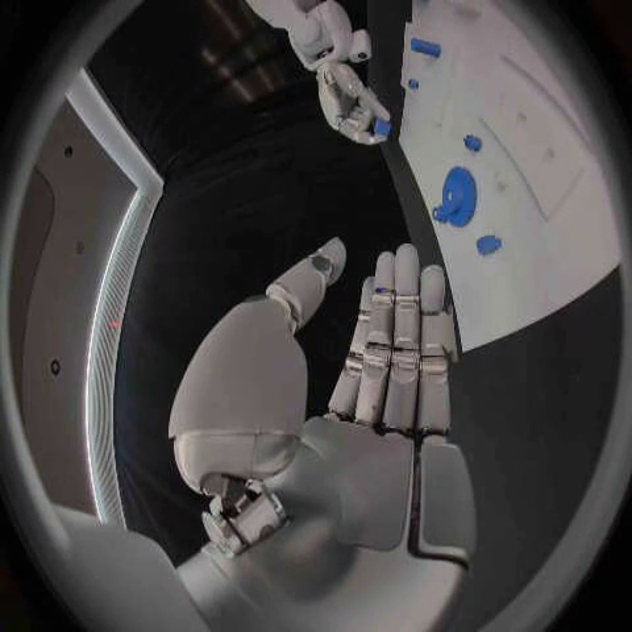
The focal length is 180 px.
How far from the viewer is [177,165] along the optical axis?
1084 mm

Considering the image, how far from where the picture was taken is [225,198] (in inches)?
35.54

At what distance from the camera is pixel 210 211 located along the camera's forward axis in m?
0.895

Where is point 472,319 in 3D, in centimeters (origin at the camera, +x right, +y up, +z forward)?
(18.9, -0.4, 17.6)

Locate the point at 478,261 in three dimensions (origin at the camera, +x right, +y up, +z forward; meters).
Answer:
(0.181, 0.049, 0.154)

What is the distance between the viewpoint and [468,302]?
181 mm

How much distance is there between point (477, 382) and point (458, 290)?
0.325ft

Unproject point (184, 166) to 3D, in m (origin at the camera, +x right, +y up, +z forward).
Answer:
(-1.173, 1.043, 1.103)

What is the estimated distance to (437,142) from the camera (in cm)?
16.8

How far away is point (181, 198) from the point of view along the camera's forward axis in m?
1.015

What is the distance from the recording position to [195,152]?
42.29 inches

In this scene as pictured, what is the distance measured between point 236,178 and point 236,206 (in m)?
0.257

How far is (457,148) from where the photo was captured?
0.138m

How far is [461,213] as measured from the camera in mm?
150
